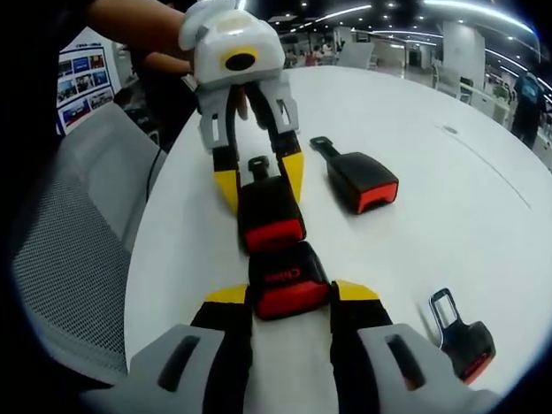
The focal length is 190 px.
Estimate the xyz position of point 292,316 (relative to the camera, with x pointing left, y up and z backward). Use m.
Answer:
(-0.011, -0.076, -0.113)

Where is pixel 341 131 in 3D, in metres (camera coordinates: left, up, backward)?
(-0.111, 0.129, -0.286)

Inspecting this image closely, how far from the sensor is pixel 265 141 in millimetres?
304

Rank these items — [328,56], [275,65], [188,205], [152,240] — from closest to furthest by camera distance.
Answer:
[275,65] < [152,240] < [188,205] < [328,56]

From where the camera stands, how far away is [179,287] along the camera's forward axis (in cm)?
14.4

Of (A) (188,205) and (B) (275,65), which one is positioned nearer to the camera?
(B) (275,65)

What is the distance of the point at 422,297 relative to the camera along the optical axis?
96mm

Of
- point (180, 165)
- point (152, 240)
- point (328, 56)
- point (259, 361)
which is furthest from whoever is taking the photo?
point (328, 56)

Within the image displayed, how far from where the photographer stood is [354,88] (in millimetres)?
520

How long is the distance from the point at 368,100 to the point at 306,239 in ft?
1.51

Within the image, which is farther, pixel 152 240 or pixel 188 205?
pixel 188 205

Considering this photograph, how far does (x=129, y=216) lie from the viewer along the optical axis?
25.4cm

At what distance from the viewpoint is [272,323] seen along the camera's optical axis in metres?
0.11

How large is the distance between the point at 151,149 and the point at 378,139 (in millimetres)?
447

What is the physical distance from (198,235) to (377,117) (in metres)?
0.39

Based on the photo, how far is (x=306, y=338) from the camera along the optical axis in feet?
0.33

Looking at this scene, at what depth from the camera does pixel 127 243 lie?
0.773 ft

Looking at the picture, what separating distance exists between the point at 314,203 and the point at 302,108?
31.9 cm

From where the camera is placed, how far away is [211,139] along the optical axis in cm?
15.9

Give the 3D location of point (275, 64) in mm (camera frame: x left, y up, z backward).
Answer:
(2, 110, -114)

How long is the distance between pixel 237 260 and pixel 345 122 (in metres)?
0.30

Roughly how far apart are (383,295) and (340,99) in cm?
48.3

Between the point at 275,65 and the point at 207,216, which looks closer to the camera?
the point at 275,65
